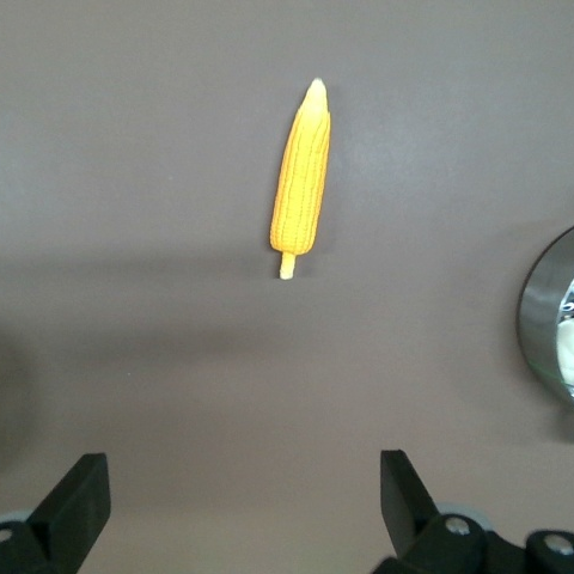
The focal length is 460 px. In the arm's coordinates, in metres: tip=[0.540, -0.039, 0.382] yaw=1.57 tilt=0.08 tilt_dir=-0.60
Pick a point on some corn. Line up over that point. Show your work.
Corn: pixel (304, 164)
Where the gripper would land: (279, 281)
Error right in the picture: about 0.028 m
Error up in the picture: about 0.128 m
Picture right, in the arm's axes = (cos(yaw), sin(yaw)) = (cos(1.57), sin(1.57)) = (0.001, 1.000)
Picture up, in the arm's axes = (-sin(yaw), cos(yaw)) = (-1.000, 0.001)
Move = error right * picture right + error up * picture up = 0.028 * (0.001, 1.000) + 0.128 * (-1.000, 0.001) = (-0.128, 0.028) m
Goal = tip + move = (0.540, -0.039) + (-0.128, 0.028) = (0.412, -0.011) m
Length of the move = sqrt((-0.128)^2 + 0.028^2) = 0.131 m
Already lined up (within 0.02 m)? 0.131 >= 0.02, so no
